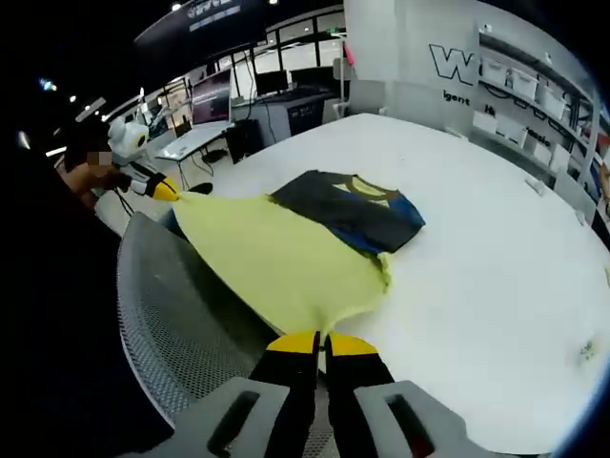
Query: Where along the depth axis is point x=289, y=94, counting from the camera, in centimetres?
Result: 219.0 centimetres
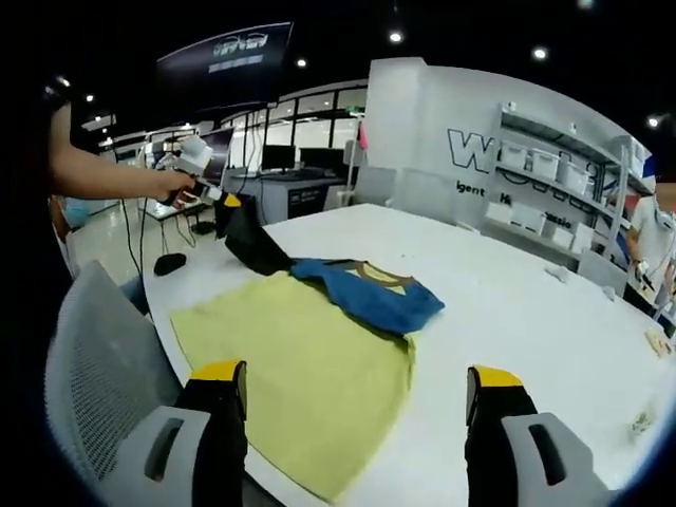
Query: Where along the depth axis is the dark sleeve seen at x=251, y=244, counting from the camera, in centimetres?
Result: 46.7 centimetres
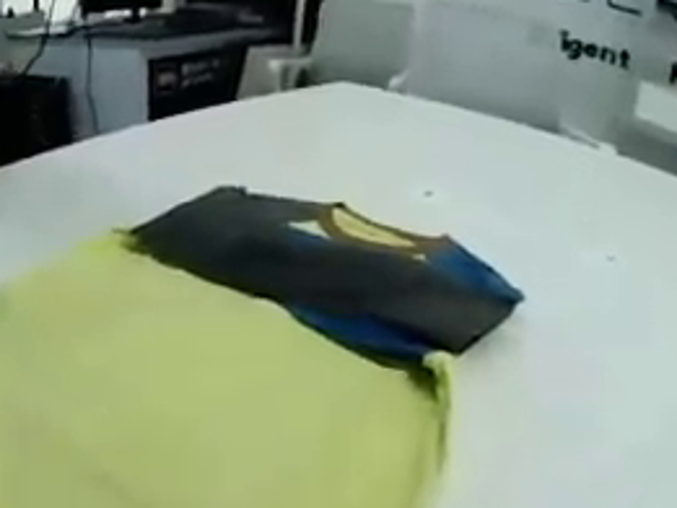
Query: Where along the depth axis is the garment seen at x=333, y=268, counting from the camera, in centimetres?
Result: 42.0 centimetres
